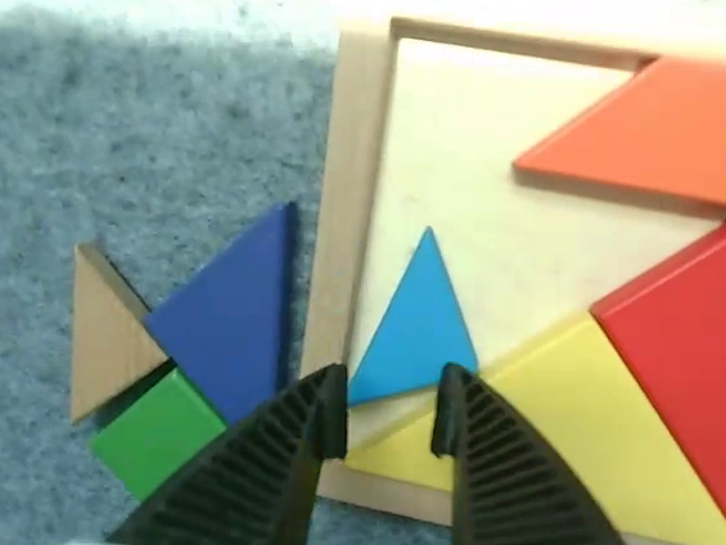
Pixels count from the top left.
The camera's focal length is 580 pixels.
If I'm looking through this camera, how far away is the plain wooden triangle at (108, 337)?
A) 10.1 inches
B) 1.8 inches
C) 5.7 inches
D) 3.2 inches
C)
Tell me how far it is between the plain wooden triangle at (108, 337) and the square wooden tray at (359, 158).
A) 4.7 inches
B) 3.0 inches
B)
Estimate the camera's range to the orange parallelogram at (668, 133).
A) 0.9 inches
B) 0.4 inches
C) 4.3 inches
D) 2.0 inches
C)
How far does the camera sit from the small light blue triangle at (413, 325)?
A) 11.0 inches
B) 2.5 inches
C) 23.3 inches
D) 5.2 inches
D)
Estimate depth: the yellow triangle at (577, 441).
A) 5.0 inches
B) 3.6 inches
A)
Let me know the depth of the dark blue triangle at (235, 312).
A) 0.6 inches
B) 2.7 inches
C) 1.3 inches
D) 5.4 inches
D)
